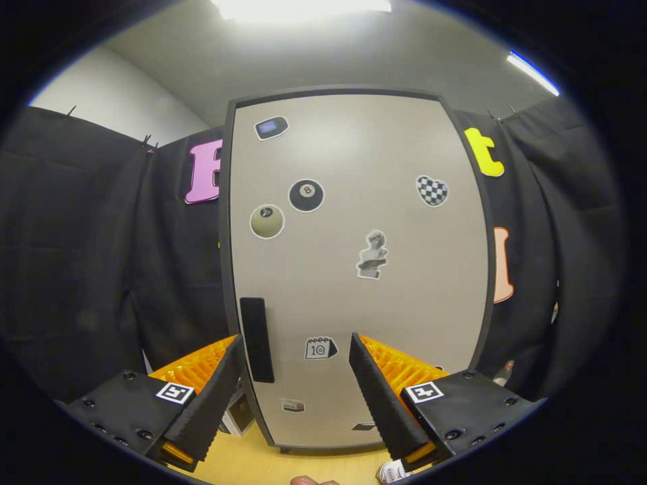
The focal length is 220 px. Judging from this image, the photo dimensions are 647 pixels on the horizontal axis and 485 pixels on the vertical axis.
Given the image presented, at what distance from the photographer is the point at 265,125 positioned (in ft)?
0.916

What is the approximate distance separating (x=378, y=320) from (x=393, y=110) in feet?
1.143

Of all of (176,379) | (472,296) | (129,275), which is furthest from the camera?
(129,275)

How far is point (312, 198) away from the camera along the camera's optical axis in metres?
0.271

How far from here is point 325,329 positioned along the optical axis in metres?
0.263

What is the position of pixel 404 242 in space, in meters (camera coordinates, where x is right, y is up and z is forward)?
(0.101, 0.000, 0.262)

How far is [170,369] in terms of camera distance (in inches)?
2.84

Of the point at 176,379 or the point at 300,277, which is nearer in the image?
the point at 176,379

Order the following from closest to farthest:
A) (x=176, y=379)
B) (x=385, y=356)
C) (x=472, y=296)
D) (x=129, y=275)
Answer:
(x=176, y=379), (x=385, y=356), (x=472, y=296), (x=129, y=275)

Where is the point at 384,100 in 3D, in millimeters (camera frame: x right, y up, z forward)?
(103, 257, 270)

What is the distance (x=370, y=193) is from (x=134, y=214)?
3.623 ft

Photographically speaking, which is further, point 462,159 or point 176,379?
point 462,159

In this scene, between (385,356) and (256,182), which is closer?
(385,356)

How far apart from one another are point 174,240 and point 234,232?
68.4cm

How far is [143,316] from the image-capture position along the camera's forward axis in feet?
2.329

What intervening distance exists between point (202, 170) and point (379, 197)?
826 millimetres

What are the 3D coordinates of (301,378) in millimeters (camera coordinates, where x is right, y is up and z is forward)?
(-26, -223, 260)

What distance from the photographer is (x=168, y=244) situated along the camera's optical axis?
0.758 m

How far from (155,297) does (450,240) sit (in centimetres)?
103.9

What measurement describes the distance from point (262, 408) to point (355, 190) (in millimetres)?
417

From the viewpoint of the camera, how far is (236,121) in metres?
0.282

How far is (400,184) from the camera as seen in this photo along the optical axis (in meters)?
0.265

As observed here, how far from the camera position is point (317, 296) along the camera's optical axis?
26.5 centimetres
